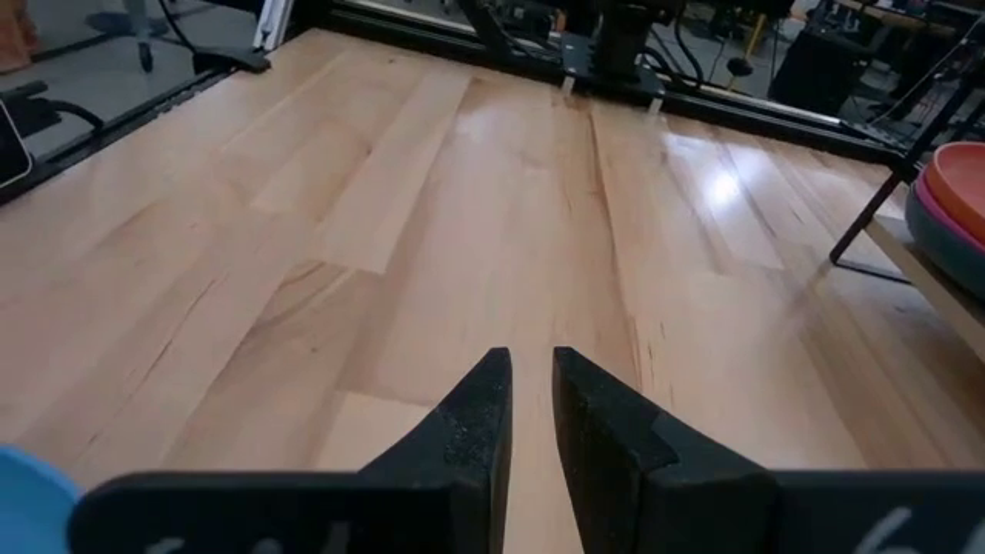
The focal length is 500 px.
gripper advance to level with the bright blue plate at pixel (39,493):
1.0 centimeters.
in-hand camera vertical offset from the gripper's centerline to the bright blue plate at pixel (39,493):
4.5 centimeters down.
side offset from the fingertips to the bright blue plate at pixel (39,493):
13.3 centimeters to the left.
